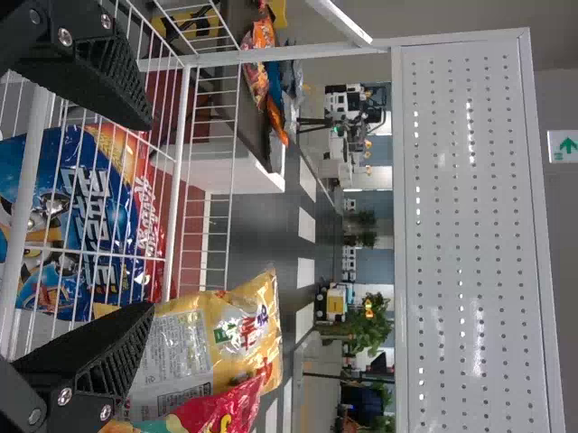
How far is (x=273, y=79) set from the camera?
5.203 ft

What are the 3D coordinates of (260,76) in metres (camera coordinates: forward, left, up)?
(1.430, 0.131, 0.558)

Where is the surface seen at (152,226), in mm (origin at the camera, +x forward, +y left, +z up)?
(526, 208, -19)

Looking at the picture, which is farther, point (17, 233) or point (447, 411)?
point (447, 411)

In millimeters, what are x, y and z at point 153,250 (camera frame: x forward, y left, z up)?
(525, 206, -53)

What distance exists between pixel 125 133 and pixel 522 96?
0.542m

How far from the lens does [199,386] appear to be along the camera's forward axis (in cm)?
42.7

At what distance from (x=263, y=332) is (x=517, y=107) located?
46.3cm

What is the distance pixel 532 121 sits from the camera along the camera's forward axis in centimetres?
48.0

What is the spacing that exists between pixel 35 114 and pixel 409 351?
19.52 inches

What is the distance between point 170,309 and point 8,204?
0.240 m

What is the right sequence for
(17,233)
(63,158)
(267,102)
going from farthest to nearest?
1. (267,102)
2. (63,158)
3. (17,233)

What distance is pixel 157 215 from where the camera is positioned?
21.13 inches

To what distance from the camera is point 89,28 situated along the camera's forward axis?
0.108 m

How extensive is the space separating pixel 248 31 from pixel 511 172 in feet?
4.136

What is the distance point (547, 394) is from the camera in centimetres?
42.6

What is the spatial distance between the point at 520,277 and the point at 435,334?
0.130 metres

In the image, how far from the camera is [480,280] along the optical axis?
46.0 cm

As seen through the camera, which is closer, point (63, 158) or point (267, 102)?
point (63, 158)

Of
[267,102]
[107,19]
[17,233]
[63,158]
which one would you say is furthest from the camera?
[267,102]

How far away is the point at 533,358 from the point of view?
434mm

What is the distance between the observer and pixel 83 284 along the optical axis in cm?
47.3
